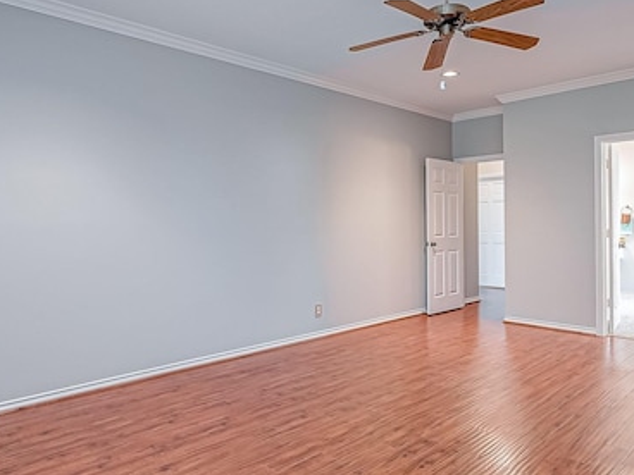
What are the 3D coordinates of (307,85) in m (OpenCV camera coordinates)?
(-0.09, -1.63, 5.21)

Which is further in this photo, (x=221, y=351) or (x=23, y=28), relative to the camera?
(x=221, y=351)

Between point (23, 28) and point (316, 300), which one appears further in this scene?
point (316, 300)

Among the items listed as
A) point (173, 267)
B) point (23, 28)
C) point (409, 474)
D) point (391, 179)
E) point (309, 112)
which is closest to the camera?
point (409, 474)

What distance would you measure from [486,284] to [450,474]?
7.29 m

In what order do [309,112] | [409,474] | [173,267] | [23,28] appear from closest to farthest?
[409,474] → [23,28] → [173,267] → [309,112]

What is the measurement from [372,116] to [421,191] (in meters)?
1.30

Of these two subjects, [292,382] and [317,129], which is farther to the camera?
[317,129]

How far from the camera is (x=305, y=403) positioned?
11.6 feet

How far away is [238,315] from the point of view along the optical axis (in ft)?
15.3

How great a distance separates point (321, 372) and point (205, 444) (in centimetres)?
146

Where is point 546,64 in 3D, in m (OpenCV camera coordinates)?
(2.26, -1.70, 4.67)

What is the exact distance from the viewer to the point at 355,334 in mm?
5542

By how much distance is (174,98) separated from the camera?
4192mm

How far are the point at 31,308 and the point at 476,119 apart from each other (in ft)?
19.0

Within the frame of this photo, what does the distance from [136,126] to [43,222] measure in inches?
39.9

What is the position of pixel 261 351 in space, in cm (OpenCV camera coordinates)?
(-53, 109, 482)

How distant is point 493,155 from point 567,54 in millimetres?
2393

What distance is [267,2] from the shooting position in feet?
11.3

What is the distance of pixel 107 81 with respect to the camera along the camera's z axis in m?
3.82

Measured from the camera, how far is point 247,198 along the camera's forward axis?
469cm

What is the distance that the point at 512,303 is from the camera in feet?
19.6

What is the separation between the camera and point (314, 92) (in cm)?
528
